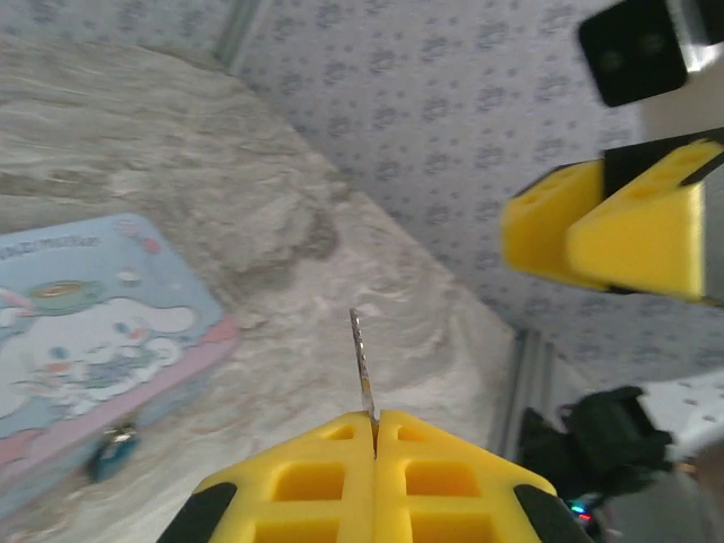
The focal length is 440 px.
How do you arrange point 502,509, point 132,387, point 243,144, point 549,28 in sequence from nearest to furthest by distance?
point 502,509, point 132,387, point 549,28, point 243,144

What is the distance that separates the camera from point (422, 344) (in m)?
0.555

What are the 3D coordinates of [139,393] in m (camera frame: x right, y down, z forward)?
(-0.122, 0.067, 0.244)

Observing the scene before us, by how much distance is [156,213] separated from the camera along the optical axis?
0.450 metres

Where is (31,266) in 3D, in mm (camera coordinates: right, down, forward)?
(-191, -3, 255)

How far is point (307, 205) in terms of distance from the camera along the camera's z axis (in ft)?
2.049

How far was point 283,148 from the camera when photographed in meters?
0.697

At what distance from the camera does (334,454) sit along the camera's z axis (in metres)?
0.073

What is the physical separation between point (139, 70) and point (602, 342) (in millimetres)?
777

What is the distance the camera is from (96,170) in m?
0.439

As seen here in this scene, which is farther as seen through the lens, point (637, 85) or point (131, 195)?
point (131, 195)

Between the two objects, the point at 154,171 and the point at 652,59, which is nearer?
the point at 652,59

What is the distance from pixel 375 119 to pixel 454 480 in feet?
2.195

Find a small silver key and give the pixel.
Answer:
(362, 363)

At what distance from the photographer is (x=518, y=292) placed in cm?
69.4

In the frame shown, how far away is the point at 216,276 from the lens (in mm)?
439

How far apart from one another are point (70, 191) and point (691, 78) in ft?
1.496

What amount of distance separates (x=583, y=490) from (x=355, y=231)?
0.417m

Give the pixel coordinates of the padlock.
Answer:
[112, 451]
